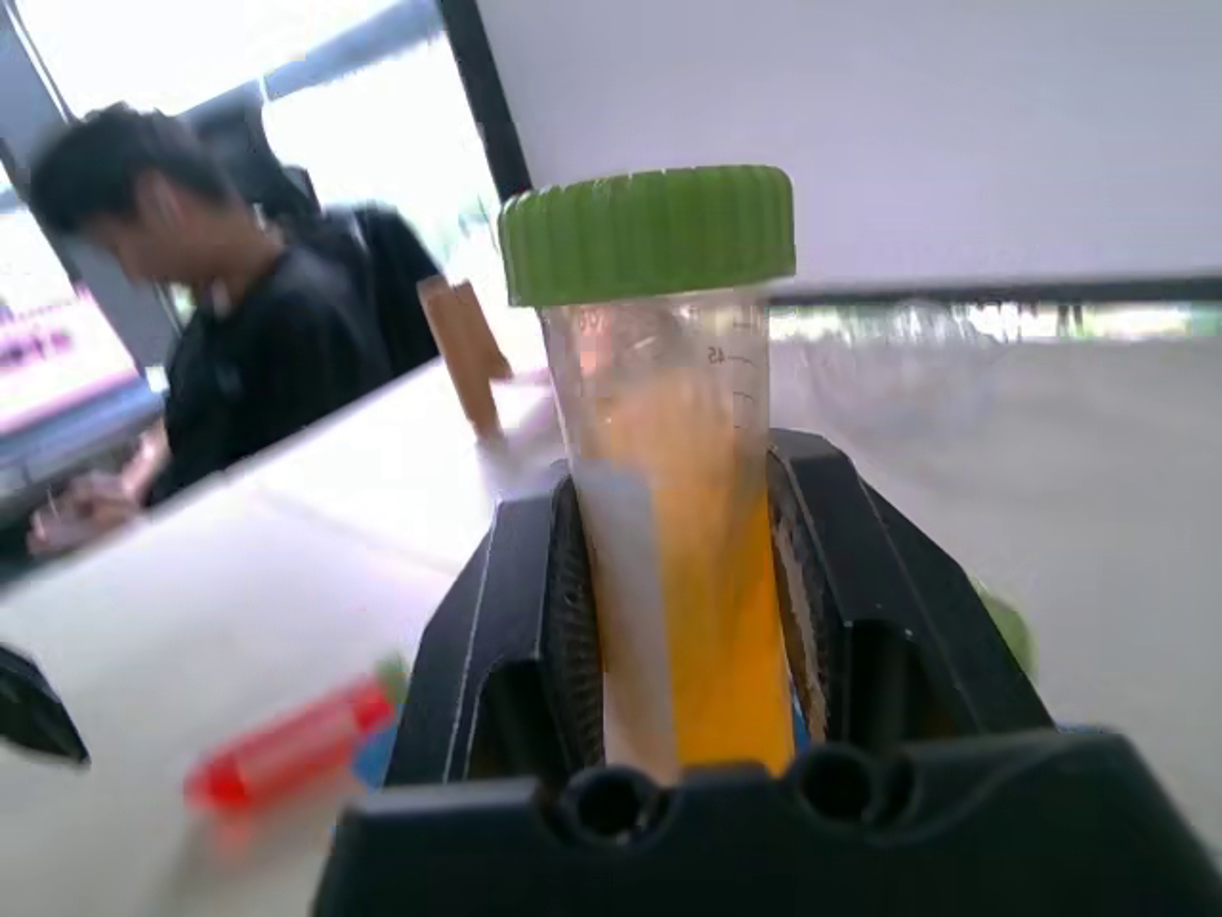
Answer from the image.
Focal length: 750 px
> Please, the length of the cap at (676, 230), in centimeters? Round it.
3 centimeters
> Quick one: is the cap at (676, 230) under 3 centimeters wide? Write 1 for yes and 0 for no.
1
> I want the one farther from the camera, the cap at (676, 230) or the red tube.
The red tube
